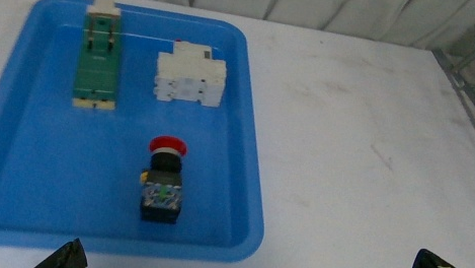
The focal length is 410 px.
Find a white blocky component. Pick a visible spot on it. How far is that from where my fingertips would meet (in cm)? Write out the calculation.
Where the fingertips would meet: pixel (241, 245), depth ≈ 10.2 cm
White blocky component: pixel (189, 75), depth ≈ 43.5 cm
Forward = object depth - fingertip depth = 43.5 - 10.2 = 33.3 cm
Right of the fingertips ≈ -2.7 cm
Down from the fingertips ≈ -11.2 cm
Distance = √(forward² + right² + down²) = √(33.3² + (-2.7)² + (-11.2)²) = 35.2 cm
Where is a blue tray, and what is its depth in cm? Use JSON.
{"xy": [50, 172], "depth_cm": 38.0}
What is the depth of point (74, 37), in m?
0.49
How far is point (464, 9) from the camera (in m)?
0.56
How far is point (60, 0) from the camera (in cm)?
47.8
